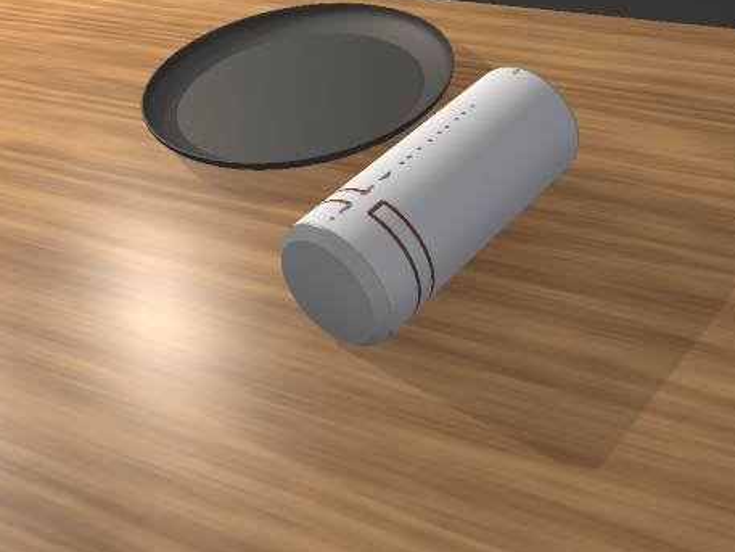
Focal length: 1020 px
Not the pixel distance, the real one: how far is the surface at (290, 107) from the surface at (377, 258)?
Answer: About 7in.
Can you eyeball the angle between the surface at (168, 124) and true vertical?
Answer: About 68°.
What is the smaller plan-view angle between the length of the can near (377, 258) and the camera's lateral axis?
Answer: About 50°.
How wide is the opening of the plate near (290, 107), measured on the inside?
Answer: About 6in.
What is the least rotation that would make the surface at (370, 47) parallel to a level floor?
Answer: About 0°.
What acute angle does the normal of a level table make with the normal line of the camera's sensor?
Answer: About 50°.
